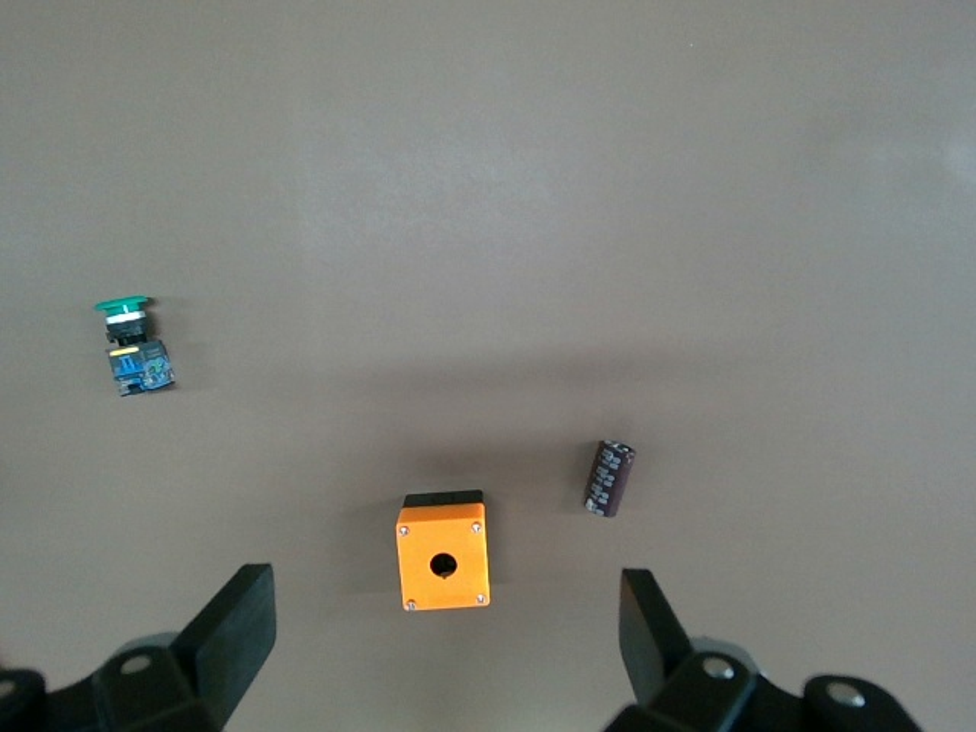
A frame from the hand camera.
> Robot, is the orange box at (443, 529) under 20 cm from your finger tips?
No
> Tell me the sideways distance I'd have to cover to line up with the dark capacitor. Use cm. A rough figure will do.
Right 12 cm
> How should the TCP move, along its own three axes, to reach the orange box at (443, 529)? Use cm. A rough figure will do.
Left 3 cm; down 11 cm; forward 30 cm
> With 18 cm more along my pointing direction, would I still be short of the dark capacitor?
Yes
